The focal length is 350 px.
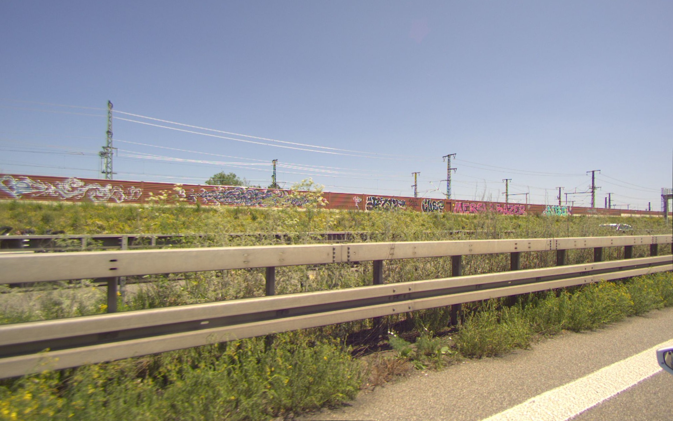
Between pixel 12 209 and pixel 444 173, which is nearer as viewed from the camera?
pixel 12 209

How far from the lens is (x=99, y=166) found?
38397mm

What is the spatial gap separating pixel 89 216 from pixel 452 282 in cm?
3048

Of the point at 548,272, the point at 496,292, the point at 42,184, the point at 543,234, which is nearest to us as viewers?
the point at 496,292

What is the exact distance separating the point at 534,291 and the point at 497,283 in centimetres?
107

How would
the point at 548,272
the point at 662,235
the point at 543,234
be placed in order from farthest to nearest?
the point at 662,235 → the point at 543,234 → the point at 548,272

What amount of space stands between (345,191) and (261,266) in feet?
133

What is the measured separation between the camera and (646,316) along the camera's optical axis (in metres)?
5.21

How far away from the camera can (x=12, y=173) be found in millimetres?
27703

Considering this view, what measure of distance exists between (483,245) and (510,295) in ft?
2.99

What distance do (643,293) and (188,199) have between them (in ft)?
115

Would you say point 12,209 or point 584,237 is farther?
point 12,209

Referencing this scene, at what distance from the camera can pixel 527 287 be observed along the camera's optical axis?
483 cm

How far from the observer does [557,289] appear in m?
4.92

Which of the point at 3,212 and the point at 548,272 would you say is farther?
the point at 3,212

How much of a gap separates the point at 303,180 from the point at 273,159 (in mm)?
70902

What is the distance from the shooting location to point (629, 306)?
5.48 m

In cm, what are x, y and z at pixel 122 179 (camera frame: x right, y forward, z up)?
(-1978, 3151, 291)

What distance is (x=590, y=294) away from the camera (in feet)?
16.5

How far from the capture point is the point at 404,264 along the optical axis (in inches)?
209

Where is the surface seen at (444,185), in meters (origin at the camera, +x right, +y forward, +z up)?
(20.25, 66.03, 5.08)

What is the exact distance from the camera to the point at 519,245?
5.19 metres

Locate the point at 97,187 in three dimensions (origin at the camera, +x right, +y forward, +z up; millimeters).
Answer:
(-21417, 30568, 2170)
